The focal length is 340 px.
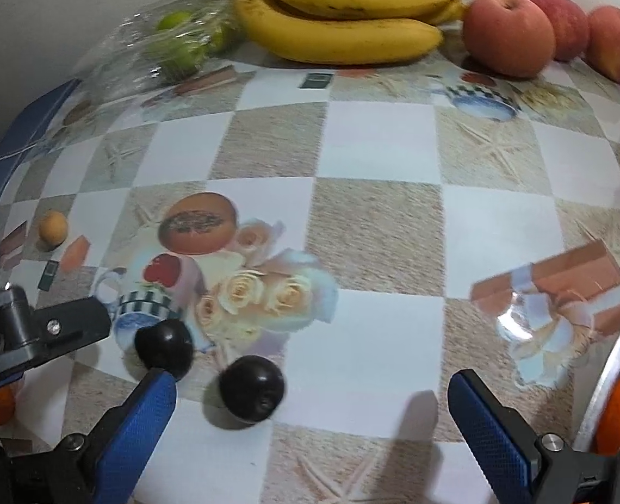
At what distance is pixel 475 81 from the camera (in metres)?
0.196

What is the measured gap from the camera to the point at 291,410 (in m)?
0.128

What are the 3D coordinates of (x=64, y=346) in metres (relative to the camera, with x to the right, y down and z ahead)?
(-0.090, 0.033, 0.094)

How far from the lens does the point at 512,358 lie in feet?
0.389

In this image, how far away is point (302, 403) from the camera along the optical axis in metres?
0.129

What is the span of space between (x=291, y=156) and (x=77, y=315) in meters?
0.139

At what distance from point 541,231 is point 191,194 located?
0.647ft

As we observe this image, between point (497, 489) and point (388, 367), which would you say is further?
point (388, 367)

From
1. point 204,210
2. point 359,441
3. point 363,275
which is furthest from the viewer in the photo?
point 204,210

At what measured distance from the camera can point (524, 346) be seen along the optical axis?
4.70 inches

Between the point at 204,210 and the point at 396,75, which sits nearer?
the point at 204,210

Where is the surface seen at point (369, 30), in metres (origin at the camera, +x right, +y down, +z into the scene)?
(0.042, -0.158, 0.196)

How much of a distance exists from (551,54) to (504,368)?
22.2cm

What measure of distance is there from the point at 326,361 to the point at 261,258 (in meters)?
0.060

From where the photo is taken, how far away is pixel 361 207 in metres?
0.165

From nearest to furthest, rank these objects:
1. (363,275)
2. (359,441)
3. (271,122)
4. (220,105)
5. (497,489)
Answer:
(497,489), (359,441), (363,275), (271,122), (220,105)

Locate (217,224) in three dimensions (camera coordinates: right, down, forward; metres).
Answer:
(-0.050, -0.016, 0.178)

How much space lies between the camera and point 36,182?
25.5cm

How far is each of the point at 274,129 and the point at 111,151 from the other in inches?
5.82

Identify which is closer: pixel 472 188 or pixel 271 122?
pixel 472 188

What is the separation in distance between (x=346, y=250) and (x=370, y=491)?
108mm

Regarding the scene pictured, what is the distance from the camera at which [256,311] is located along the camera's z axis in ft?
0.496

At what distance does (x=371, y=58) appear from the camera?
0.209m
